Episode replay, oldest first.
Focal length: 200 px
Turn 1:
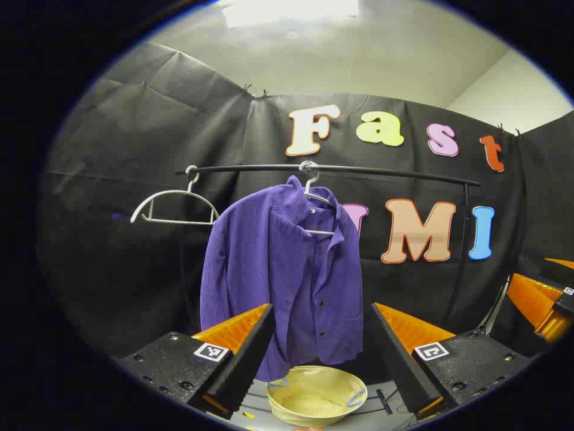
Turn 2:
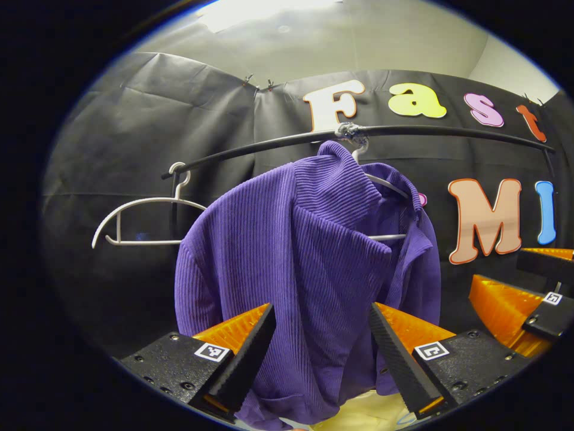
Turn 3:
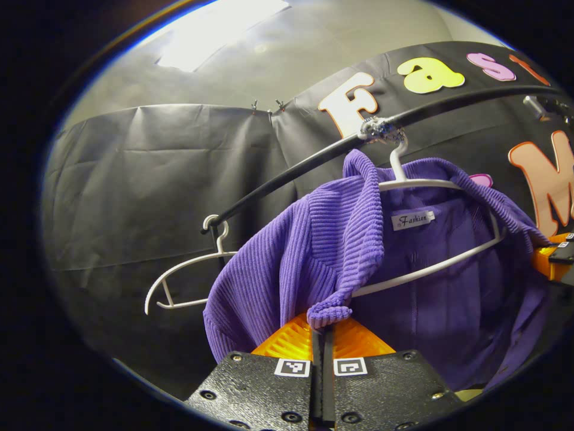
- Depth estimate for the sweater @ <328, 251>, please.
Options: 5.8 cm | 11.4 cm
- 11.4 cm
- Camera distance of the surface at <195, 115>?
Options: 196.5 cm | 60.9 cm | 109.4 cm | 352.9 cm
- 60.9 cm
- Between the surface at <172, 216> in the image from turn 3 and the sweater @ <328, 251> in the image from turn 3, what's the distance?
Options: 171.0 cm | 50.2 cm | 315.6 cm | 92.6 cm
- 50.2 cm
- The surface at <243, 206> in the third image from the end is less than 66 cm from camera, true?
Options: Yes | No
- Yes
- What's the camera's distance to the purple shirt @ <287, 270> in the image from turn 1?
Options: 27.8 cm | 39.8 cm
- 39.8 cm
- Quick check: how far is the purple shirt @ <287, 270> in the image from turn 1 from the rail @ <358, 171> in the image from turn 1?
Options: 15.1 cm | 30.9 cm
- 30.9 cm
